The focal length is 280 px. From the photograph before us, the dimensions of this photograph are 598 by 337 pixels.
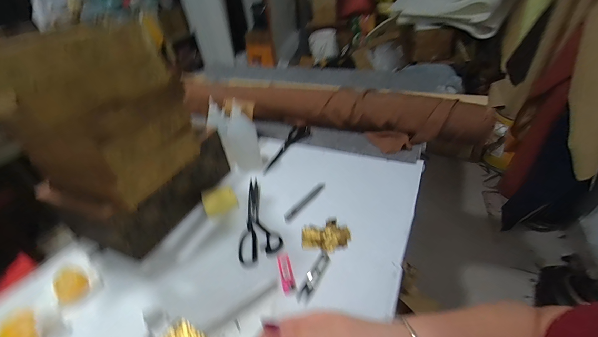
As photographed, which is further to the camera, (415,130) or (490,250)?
(490,250)

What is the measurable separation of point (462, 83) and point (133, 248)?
5.704 ft

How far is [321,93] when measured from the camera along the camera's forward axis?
96.9 centimetres

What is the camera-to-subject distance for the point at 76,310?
0.497m

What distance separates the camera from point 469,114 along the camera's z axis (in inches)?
28.97

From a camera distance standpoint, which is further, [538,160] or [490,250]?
[490,250]

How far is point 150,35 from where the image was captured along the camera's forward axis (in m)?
2.035

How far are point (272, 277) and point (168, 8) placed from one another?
227.6cm

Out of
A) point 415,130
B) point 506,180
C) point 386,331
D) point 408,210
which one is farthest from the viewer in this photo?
point 506,180

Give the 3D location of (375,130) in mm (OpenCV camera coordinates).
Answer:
(233, -118, 845)

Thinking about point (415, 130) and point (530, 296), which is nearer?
point (415, 130)

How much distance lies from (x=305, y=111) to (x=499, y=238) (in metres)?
1.144

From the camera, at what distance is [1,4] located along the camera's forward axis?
1.653 metres

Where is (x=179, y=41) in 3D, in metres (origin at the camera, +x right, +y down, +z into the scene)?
(-0.965, -1.018, 2.218)

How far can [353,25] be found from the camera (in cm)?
233.5

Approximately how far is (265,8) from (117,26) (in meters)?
2.485

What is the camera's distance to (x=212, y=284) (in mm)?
517

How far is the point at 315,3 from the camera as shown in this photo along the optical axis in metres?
2.376

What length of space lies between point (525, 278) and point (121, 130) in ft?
4.943

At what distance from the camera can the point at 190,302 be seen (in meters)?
0.488

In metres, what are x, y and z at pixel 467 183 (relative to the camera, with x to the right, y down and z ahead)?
(0.957, 0.083, 1.567)

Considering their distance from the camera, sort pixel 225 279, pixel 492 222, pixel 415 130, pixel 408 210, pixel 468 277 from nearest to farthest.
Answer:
pixel 225 279, pixel 408 210, pixel 415 130, pixel 468 277, pixel 492 222

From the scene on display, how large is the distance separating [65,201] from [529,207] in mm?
1647
